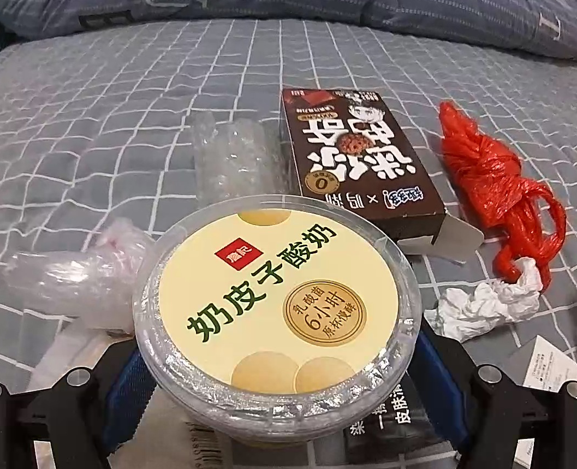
Give me the depth of the spot at pixel x=59, y=404.
[a] 12.7cm
[b] 5.9cm
[c] 27.3cm
[d] 2.7cm
Answer: [b]
Could you check which is nearer to the camera, the spot at pixel x=440, y=226 or the spot at pixel x=40, y=186?
[a] the spot at pixel x=40, y=186
[b] the spot at pixel x=440, y=226
Answer: [b]
Where along the depth axis is the spot at pixel x=328, y=32, counting from the camera?
[a] 28.4cm
[b] 57.6cm
[c] 82.0cm
[d] 40.5cm
Answer: [b]
The spot at pixel x=385, y=7 and the spot at pixel x=118, y=227: which one is nearer to the camera?
[a] the spot at pixel x=385, y=7
[b] the spot at pixel x=118, y=227
Answer: [b]
What's the camera depth reading for the spot at pixel x=376, y=112?
[a] 38.4cm
[b] 25.9cm
Answer: [b]
How far is it from the spot at pixel x=118, y=227 over to the spot at pixel x=385, y=7?
[a] 106.3cm
[b] 71.5cm
Answer: [b]
